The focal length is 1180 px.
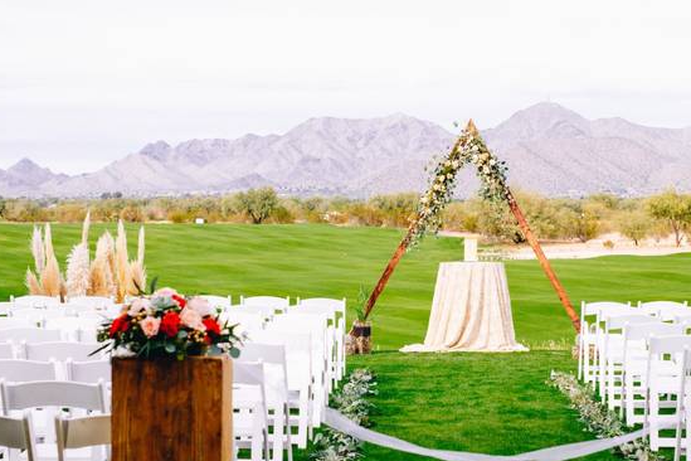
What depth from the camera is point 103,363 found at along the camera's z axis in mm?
6814

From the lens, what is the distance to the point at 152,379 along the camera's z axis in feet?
13.9

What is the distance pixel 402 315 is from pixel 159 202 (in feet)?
136

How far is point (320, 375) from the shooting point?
32.7ft

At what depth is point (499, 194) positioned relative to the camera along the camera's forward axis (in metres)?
16.7

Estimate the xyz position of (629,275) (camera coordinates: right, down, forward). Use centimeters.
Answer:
(854, 135, 3490)

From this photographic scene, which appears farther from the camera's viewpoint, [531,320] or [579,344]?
[531,320]

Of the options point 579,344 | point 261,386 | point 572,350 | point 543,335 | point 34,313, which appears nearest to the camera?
point 261,386

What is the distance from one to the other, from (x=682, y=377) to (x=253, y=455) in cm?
289

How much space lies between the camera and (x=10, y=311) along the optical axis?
13.2 meters

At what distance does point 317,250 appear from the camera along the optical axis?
4201 centimetres

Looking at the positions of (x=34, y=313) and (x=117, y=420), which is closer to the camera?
(x=117, y=420)

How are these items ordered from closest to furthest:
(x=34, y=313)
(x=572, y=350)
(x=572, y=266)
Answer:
(x=34, y=313) < (x=572, y=350) < (x=572, y=266)

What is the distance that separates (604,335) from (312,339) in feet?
10.6

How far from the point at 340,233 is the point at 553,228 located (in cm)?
894

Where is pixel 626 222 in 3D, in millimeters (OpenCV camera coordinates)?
(11628, -334, 48131)

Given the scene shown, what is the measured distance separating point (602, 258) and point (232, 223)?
54.7 ft

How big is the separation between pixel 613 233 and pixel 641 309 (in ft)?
121

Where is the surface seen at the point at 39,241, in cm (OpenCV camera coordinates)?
(-442, 15, 1757)

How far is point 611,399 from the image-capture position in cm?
1076

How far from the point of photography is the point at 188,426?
4.22m

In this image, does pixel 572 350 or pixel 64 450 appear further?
pixel 572 350

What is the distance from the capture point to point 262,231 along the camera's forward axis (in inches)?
1800
